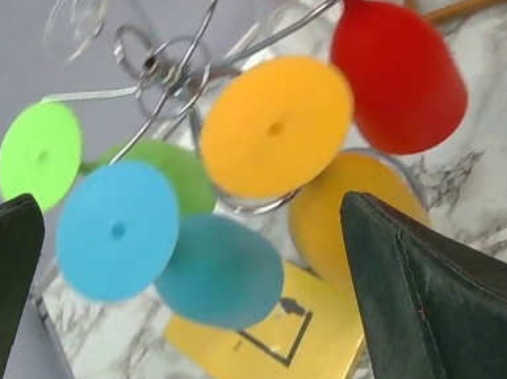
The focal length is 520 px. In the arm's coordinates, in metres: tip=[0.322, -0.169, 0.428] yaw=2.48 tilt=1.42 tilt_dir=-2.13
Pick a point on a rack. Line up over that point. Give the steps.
Rack: pixel (172, 68)
Spot straight below the gripper: (461, 350)
Error right in the picture ≈ -0.072 m
Error up in the picture ≈ 0.129 m
Picture right, in the arm's axes = (cos(yaw), sin(yaw)) = (cos(2.48), sin(2.48)) = (-0.789, 0.614)
Picture up, in the arm's axes = (-sin(yaw), cos(yaw)) = (-0.614, -0.789)
Move = error right × picture right + error up × picture up = -0.072 × (-0.789, 0.614) + 0.129 × (-0.614, -0.789) = (-0.022, -0.146) m
Target = tip + move = (0.322, -0.169) + (-0.022, -0.146) = (0.300, -0.315) m
Length of the move = √((-0.022)² + (-0.146)²) = 0.148 m
Lined up before moving (within 0.02 m)? 0.148 ≥ 0.02, so no
